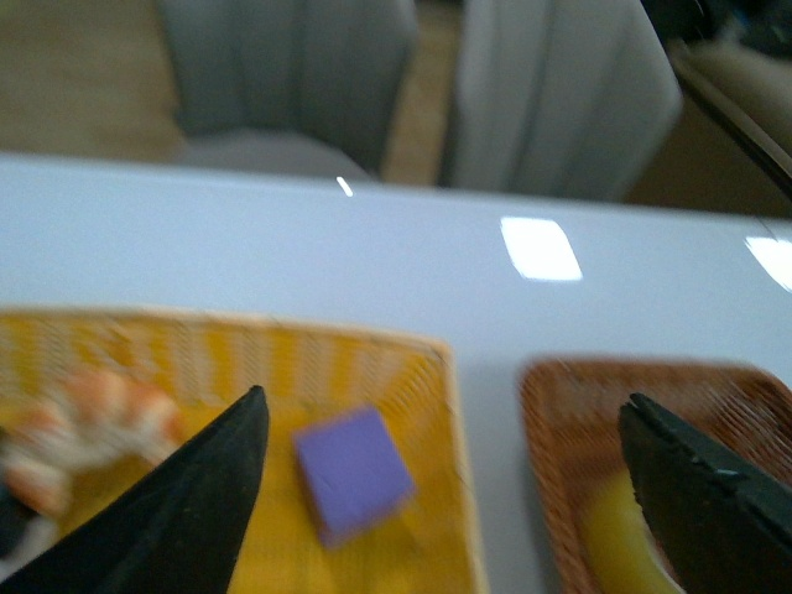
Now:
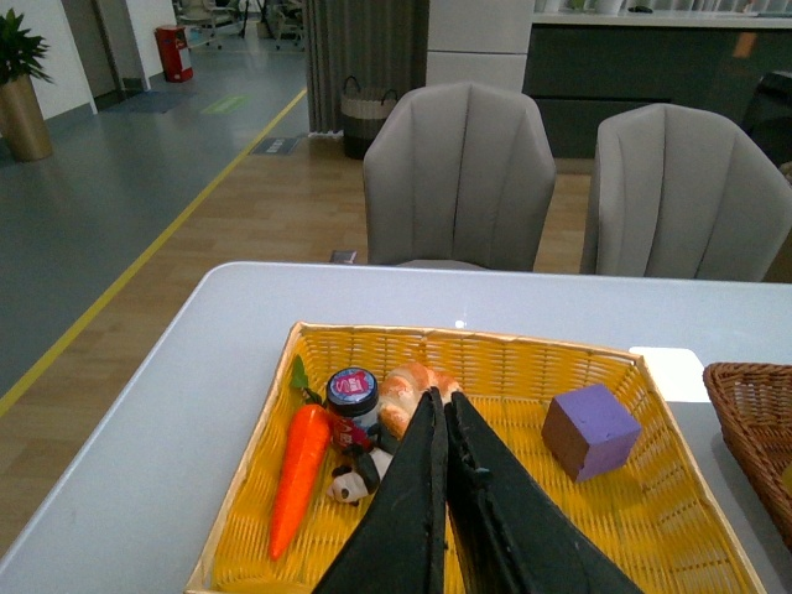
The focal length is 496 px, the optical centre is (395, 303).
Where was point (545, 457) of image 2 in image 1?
[295, 505]
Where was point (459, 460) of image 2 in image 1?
on the gripper
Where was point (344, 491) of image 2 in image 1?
out of view
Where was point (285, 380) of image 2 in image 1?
out of view
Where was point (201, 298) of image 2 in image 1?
out of view
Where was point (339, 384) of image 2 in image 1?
out of view
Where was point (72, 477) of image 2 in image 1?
out of view
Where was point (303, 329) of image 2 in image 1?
out of view
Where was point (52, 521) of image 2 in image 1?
out of view
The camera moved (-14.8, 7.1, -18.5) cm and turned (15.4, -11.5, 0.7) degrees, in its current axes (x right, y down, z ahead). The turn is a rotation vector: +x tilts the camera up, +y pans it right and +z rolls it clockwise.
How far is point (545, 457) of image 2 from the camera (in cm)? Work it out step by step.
Same point in image 1: (295, 505)
Lens distortion: small
Corrected for the turn = (295, 505) rotated by (-15.4, 11.5, -0.7) degrees = (392, 679)
Disparity in y = 679 − 457 = 222 px
Pixels from centre = 679 − 303 = 376 px
Depth = (focal length × move down − pixels from centre × move ahead) ÷ disparity = (496 × 7.1 − 376 × (-18.5)) ÷ 222 = (3521.6 − (-6956)) ÷ 222 = 10477.6 ÷ 222 = 47.2 cm
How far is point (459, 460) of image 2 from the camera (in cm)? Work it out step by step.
Same point in image 1: it moves with the camera, so can't triangulate
Depth ≈ 7.9 cm
